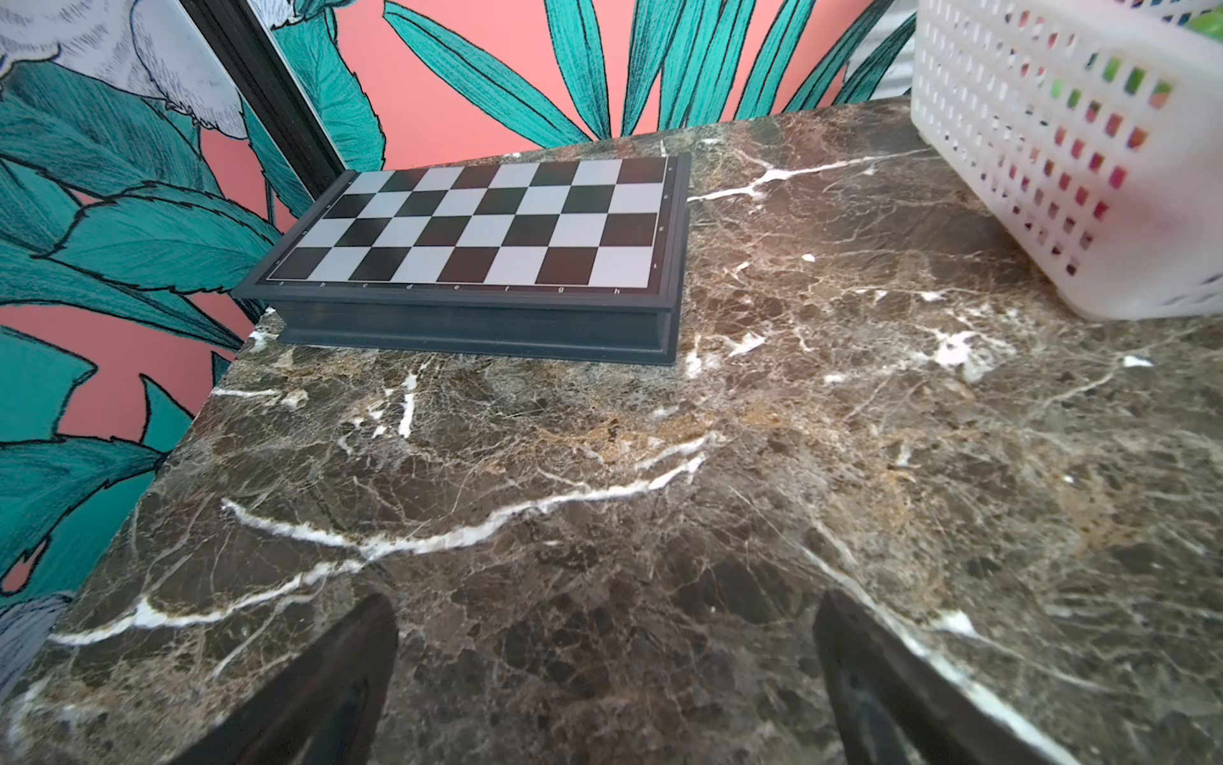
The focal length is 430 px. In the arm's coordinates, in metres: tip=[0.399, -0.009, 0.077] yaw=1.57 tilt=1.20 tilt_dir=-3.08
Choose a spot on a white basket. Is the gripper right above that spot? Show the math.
White basket: pixel (1089, 155)
Where the gripper would land: (629, 666)
Offset right in the picture ≈ 0.197 m
Offset up in the picture ≈ 0.147 m
Picture right, in the arm's axes = (cos(yaw), sin(yaw)) = (cos(1.57), sin(1.57)) = (0.001, 1.000)
Picture up, in the arm's axes = (-sin(yaw), cos(yaw)) = (-1.000, 0.001)
Move = offset right · picture right + offset up · picture up = 0.197 · (0.001, 1.000) + 0.147 · (-1.000, 0.001) = (-0.147, 0.197) m
Target = tip + move = (0.399, -0.009) + (-0.147, 0.197) = (0.252, 0.188) m
Distance to move = √((-0.147)² + 0.197²) = 0.246 m
Lined up (within 0.02 m)? 0.246 ≥ 0.02, so no
